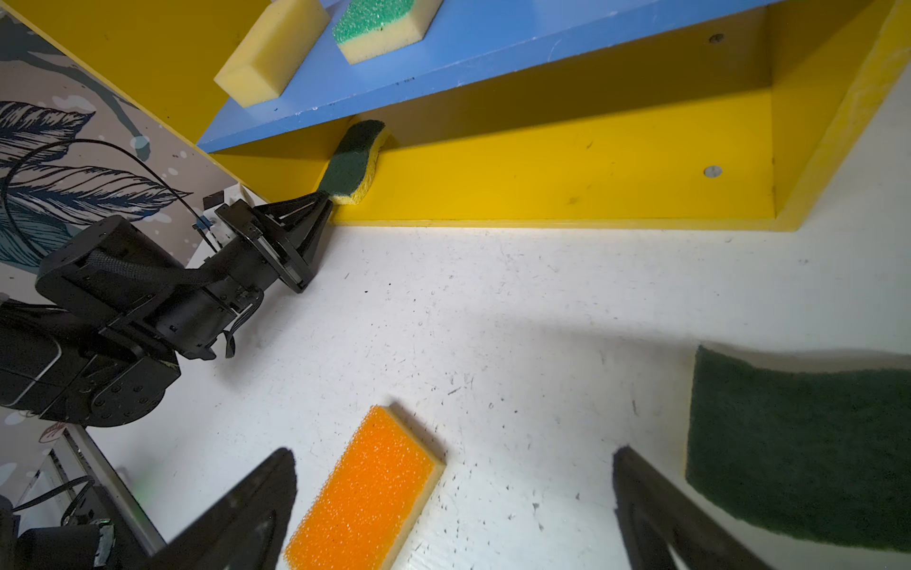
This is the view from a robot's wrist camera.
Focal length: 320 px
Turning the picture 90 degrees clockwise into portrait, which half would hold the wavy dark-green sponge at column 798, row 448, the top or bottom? bottom
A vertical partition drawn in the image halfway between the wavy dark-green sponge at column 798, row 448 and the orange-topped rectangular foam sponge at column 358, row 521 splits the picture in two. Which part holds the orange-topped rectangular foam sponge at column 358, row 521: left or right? left
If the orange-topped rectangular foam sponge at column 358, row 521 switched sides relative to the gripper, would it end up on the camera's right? yes
